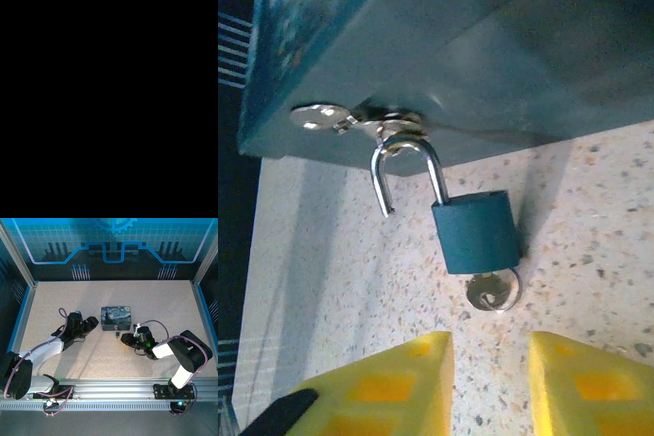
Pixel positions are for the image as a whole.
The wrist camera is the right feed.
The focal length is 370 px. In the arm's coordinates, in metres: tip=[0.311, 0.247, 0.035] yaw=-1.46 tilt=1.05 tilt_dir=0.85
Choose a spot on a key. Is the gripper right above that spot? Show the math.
Key: at (493, 289)
Spot straight below the gripper: (557, 342)
Gap right in the picture ≈ -0.025 m
Gap up in the picture ≈ 0.017 m
Picture right, in the arm's axes = (cos(yaw), sin(yaw)) = (cos(-1.46), sin(-1.46)) = (0.111, -0.994)
Picture up, in the arm's axes = (-sin(yaw), cos(yaw)) = (0.994, 0.111)
Move = gap right × picture right + gap up × picture up = -0.025 × (0.111, -0.994) + 0.017 × (0.994, 0.111) = (0.014, 0.027) m
Goal = tip + move = (0.311, 0.247) + (0.014, 0.027) = (0.325, 0.274) m
Length of the move = √(0.014² + 0.027²) = 0.030 m
Lined up (within 0.02 m)? 0.030 ≥ 0.02, so no
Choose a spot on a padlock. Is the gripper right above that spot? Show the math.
Padlock: at (475, 230)
Spot straight below the gripper: (557, 342)
Gap right in the picture ≈ -0.013 m
Gap up in the picture ≈ 0.034 m
Picture right, in the arm's axes = (cos(yaw), sin(yaw)) = (cos(-1.46), sin(-1.46)) = (0.111, -0.994)
Picture up, in the arm's axes = (-sin(yaw), cos(yaw)) = (0.994, 0.111)
Move = gap right × picture right + gap up × picture up = -0.013 × (0.111, -0.994) + 0.034 × (0.994, 0.111) = (0.032, 0.017) m
Goal = tip + move = (0.311, 0.247) + (0.032, 0.017) = (0.343, 0.264) m
Length of the move = √(0.032² + 0.017²) = 0.036 m
Lined up (within 0.02 m)? 0.036 ≥ 0.02, so no
